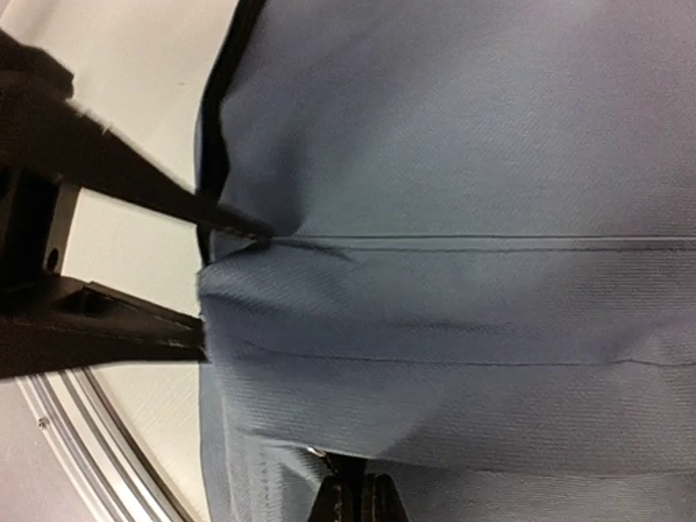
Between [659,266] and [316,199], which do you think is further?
[316,199]

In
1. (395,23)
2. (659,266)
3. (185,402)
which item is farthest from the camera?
(185,402)

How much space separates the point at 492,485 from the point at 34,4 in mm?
570

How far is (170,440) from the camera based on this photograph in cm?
29.7

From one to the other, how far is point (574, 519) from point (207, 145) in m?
0.20

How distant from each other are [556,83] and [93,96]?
34.1cm

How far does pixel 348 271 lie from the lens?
153 mm

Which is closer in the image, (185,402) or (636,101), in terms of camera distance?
(636,101)

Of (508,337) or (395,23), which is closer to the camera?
(508,337)

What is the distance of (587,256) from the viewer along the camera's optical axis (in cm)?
13.0

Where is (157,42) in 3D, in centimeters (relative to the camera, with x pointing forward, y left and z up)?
(29.9, 14.0, 15.8)

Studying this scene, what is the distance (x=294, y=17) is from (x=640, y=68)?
137 millimetres

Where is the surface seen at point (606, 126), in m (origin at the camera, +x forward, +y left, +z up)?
(0.130, -0.083, 0.043)

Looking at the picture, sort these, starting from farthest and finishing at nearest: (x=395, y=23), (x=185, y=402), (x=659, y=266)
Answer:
(x=185, y=402)
(x=395, y=23)
(x=659, y=266)

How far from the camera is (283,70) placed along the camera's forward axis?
0.18 metres

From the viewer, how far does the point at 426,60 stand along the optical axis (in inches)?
6.02

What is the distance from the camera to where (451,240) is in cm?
14.5

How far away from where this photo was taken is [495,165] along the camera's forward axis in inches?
5.55

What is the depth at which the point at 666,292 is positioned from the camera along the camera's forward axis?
120mm

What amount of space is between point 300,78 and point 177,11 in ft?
0.64

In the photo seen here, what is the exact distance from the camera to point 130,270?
0.31 m

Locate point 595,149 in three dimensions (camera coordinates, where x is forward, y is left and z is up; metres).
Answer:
(0.131, -0.078, 0.035)

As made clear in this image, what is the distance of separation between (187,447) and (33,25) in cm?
43.9
